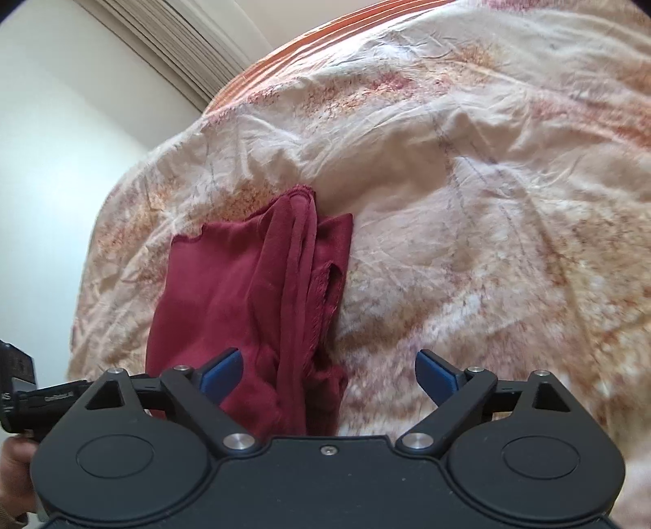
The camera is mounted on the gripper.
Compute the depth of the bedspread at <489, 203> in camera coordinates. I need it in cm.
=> ~20.2 centimeters
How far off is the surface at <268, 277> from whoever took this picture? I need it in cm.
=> ~22.3 centimeters
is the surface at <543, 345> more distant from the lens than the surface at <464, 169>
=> nope
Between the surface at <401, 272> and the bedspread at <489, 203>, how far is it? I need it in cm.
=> ~8.7 centimeters
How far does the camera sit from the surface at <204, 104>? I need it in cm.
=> ~218.2 centimeters
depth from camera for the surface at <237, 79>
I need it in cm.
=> ~110.3 centimeters
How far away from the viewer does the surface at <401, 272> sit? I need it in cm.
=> ~22.0 centimeters
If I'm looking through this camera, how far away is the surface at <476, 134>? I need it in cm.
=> ~22.6 centimeters
